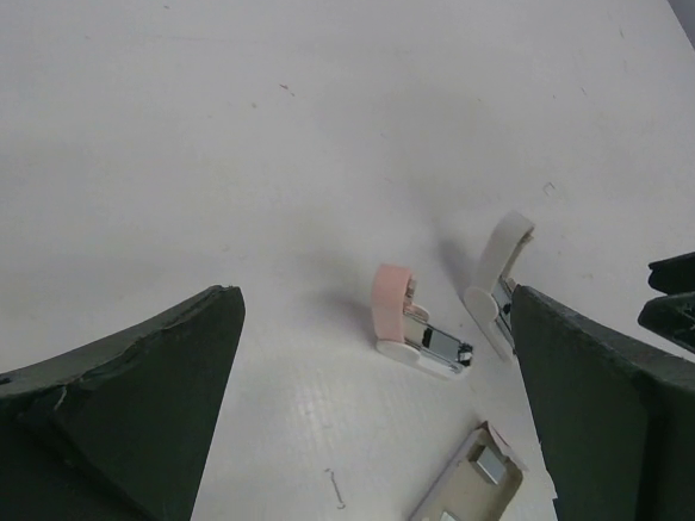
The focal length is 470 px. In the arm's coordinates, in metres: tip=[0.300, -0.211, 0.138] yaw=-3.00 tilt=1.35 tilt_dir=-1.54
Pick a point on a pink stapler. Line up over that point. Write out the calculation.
Pink stapler: at (408, 339)
Spot straight below the gripper: (273, 360)
Offset right in the picture ~ 0.069 m
Offset up in the picture ~ 0.014 m
Picture right, in the arm's axes = (cos(yaw), sin(yaw)) = (cos(-3.00), sin(-3.00)) = (-0.990, -0.141)
Picture up, in the arm's axes = (-sin(yaw), cos(yaw)) = (0.141, -0.990)
Move = offset right * picture right + offset up * picture up = 0.069 * (-0.990, -0.141) + 0.014 * (0.141, -0.990) = (-0.066, -0.024) m
New position = tip + move = (0.300, -0.211) + (-0.066, -0.024) = (0.234, -0.235) m
Distance to move = sqrt((-0.066)**2 + (-0.024)**2) = 0.070 m
Lined up before the move (within 0.02 m)? 0.070 >= 0.02, so no
